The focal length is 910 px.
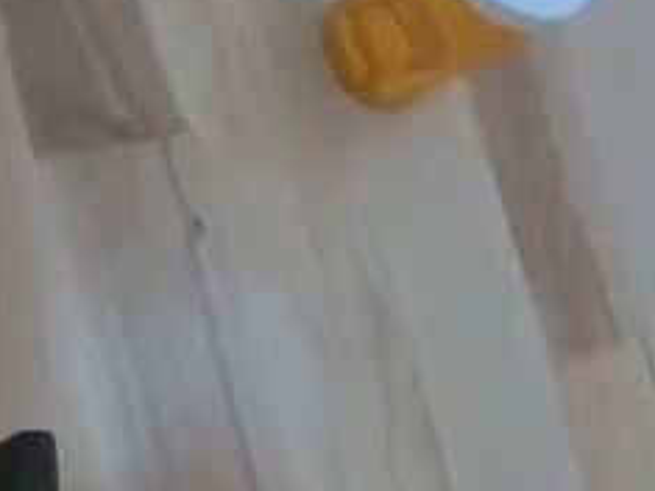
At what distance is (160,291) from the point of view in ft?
0.726

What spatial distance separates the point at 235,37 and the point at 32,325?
0.096 m

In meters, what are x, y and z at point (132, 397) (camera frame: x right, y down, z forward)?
(-0.047, 0.037, 0.212)

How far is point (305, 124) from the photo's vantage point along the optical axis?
251 millimetres

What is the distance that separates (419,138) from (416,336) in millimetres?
59

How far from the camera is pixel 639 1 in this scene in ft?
1.057

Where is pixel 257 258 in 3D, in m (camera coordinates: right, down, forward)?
(-0.019, 0.004, 0.235)

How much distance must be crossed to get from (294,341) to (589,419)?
3.91 inches

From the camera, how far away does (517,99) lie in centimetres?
28.7

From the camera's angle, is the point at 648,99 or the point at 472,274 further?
the point at 648,99

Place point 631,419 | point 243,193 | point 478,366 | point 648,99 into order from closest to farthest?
point 243,193, point 478,366, point 631,419, point 648,99

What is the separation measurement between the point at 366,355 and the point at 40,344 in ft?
0.284

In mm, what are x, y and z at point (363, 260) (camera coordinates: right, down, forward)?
(10, 5, 249)

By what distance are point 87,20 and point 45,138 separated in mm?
34

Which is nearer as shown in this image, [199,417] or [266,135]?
[199,417]

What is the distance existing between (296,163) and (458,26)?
0.058m

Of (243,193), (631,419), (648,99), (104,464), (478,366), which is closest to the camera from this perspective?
(104,464)

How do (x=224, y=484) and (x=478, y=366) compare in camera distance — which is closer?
(x=224, y=484)

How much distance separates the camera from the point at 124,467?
20.7cm

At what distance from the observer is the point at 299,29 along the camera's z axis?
0.258 meters

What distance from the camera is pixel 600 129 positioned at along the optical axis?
300mm

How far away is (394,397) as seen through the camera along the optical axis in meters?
0.244

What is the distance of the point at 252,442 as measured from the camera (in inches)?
8.77
